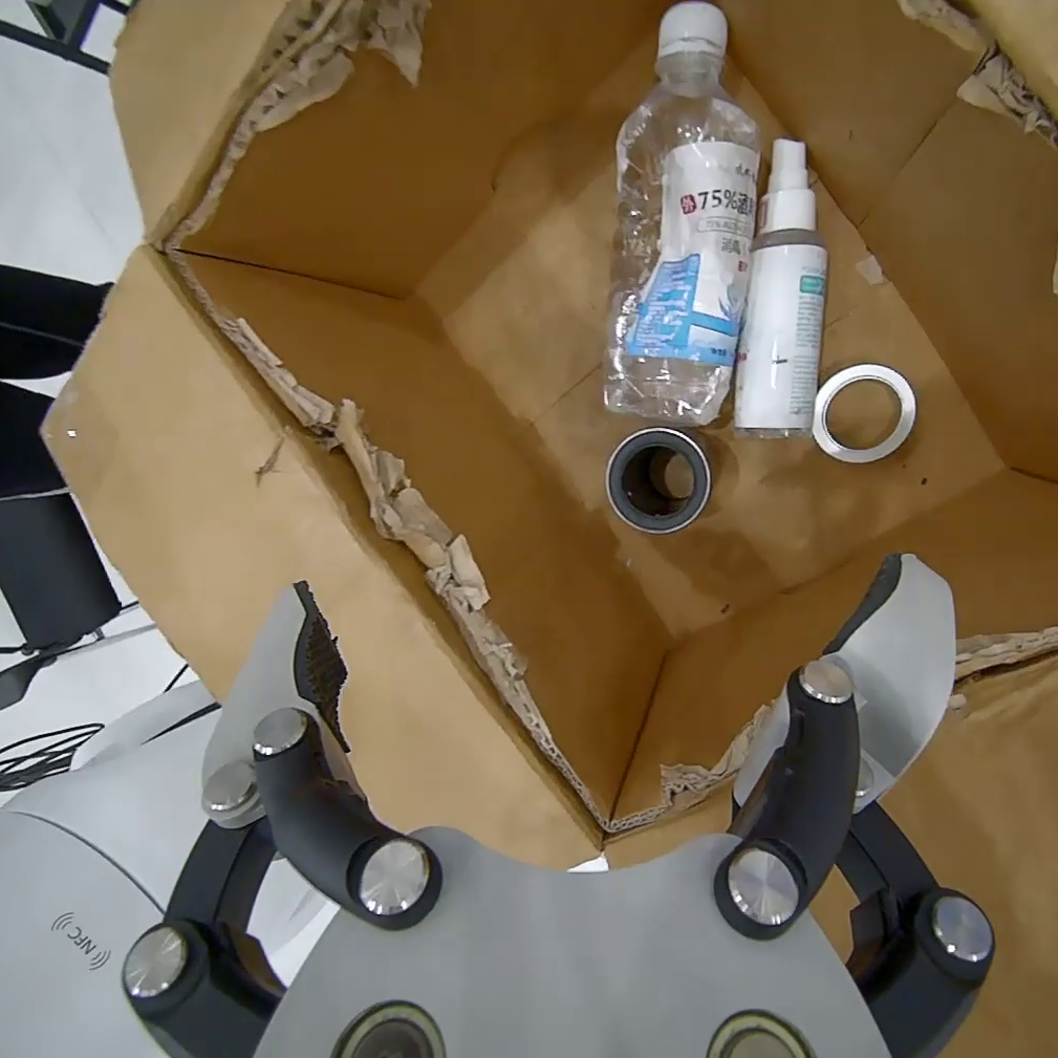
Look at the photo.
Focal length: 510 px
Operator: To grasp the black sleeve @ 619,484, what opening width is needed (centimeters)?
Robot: 5.1 cm.
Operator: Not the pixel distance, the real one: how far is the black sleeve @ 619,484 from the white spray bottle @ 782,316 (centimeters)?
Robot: 11.2 cm.
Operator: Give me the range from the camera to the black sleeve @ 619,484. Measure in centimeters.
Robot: 24.8 cm.
